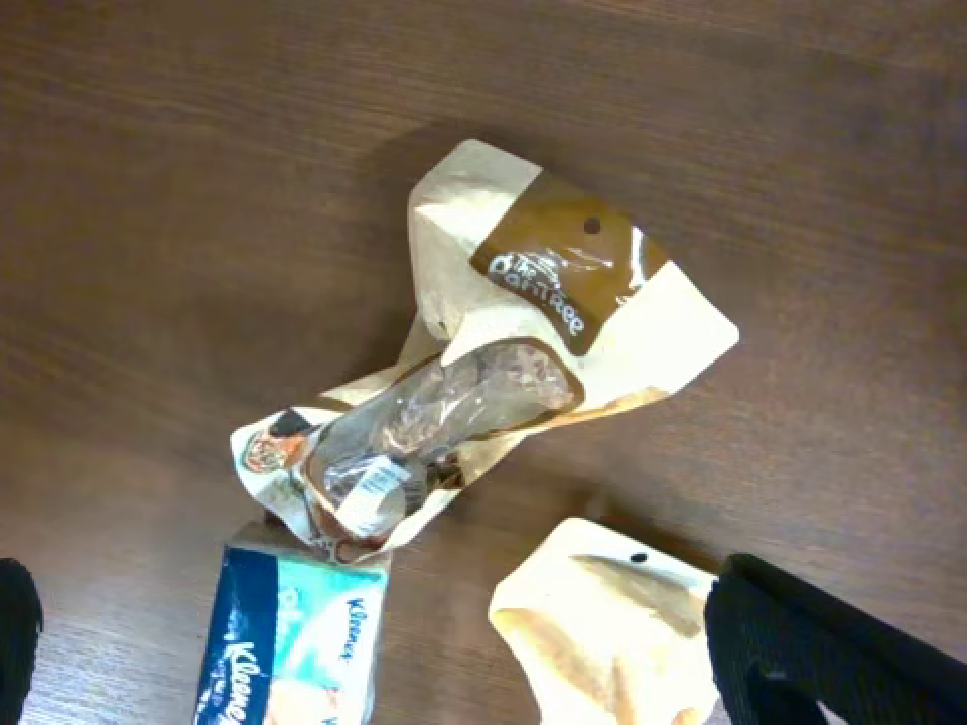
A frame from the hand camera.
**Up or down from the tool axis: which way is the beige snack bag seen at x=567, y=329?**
down

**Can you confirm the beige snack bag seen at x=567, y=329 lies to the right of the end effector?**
yes

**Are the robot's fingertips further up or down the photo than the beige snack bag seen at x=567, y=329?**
down

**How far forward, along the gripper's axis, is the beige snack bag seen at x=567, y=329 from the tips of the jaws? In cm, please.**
20.1

